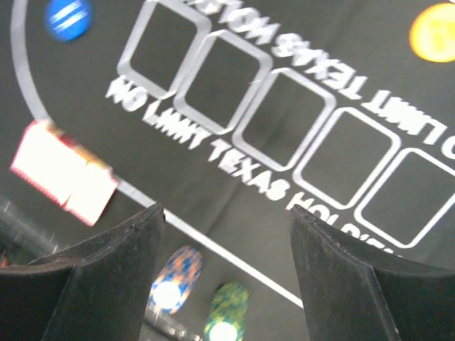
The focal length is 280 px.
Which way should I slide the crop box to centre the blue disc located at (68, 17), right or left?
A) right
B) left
B
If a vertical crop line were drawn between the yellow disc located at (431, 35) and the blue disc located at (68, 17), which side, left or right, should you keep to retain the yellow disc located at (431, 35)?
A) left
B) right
B
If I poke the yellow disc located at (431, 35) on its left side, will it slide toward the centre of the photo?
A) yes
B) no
B
